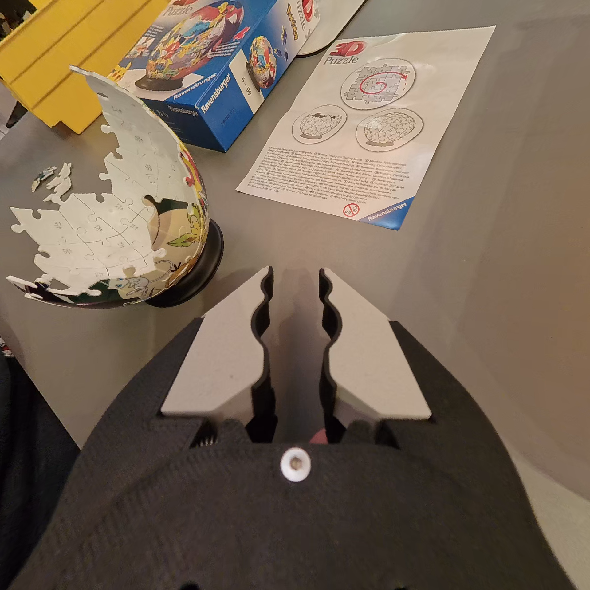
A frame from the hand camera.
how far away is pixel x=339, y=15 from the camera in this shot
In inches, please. 11.0 in.
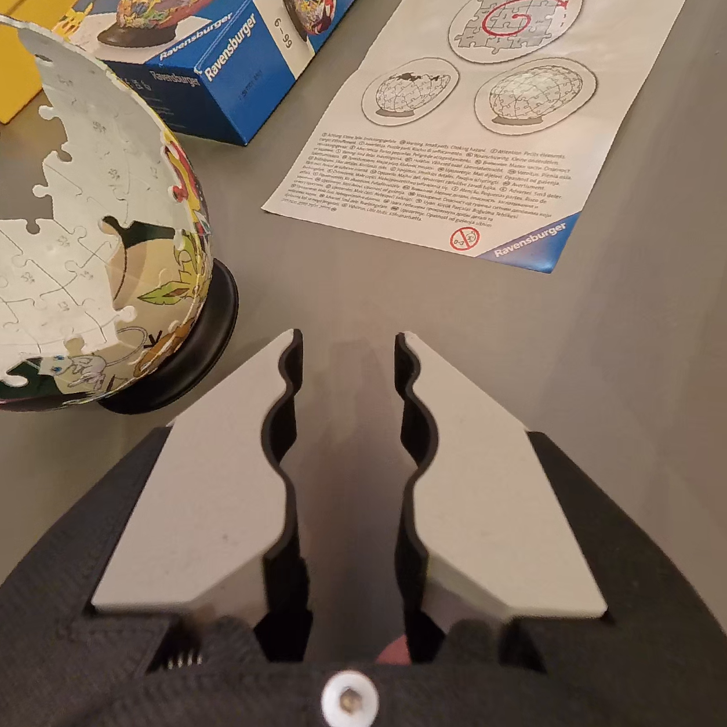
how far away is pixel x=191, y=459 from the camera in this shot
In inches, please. 3.3 in.
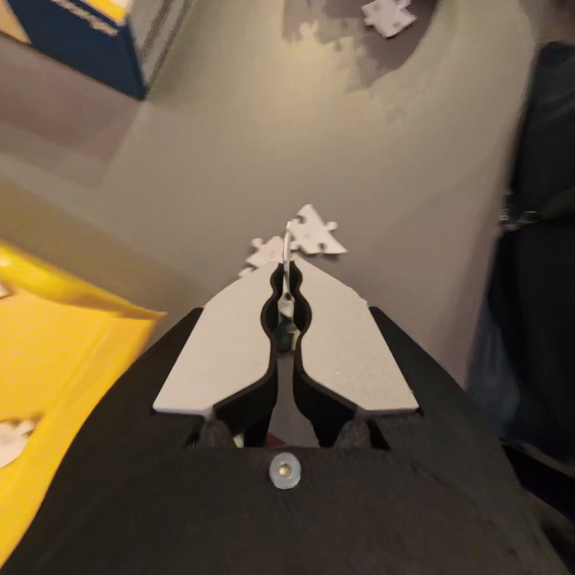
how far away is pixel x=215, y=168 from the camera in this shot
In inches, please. 6.3 in.
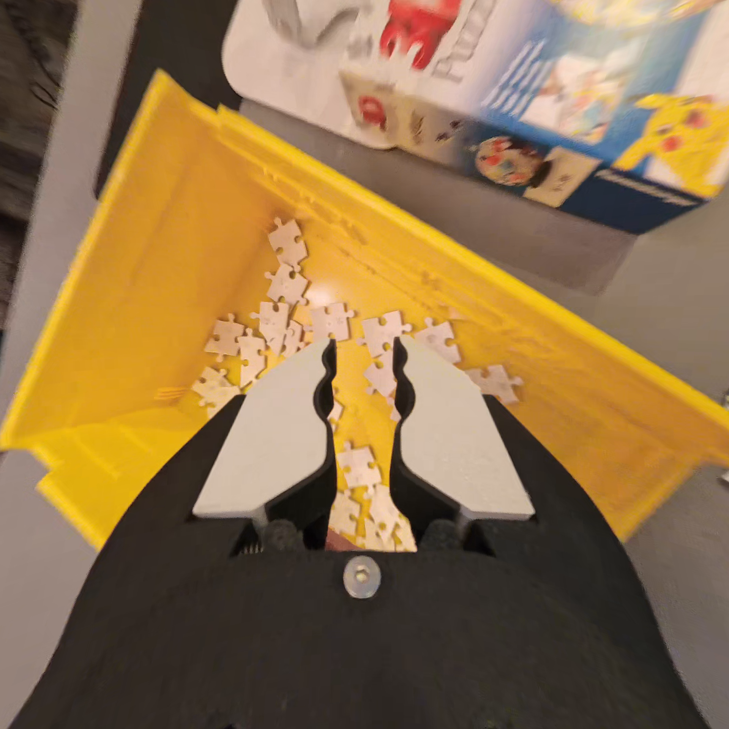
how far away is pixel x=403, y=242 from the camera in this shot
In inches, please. 5.0 in.
